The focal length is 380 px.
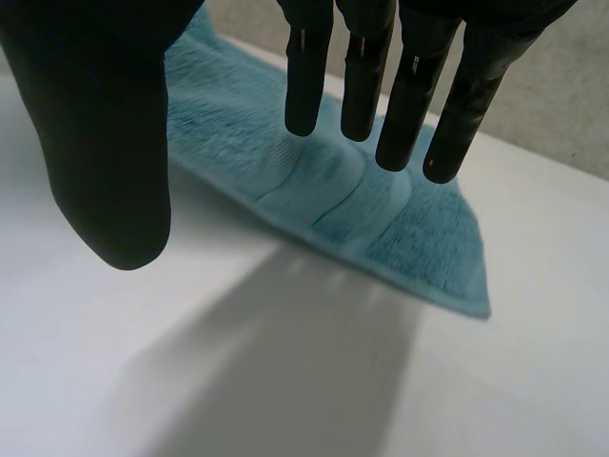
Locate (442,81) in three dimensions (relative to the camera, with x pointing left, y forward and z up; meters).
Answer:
(-0.233, 0.616, 0.238)

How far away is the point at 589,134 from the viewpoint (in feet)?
1.826

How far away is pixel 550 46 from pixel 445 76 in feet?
0.475

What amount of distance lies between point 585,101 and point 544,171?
0.435 feet

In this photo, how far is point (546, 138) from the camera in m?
0.583

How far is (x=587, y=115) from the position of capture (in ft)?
1.801

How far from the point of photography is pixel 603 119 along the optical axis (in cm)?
54.1

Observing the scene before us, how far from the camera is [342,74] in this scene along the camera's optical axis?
0.690 metres

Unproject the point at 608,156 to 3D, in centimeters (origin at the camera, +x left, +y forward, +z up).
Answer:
(-46.1, 55.7, 10.3)

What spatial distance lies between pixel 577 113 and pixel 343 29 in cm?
39.6

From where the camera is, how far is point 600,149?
557 mm

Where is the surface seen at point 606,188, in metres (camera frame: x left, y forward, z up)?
(-0.433, 0.526, 0.052)

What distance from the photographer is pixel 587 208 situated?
43.1 centimetres

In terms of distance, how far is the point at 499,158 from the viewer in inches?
20.42

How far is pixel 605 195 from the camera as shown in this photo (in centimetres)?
49.7

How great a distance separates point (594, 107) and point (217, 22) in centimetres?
68.3
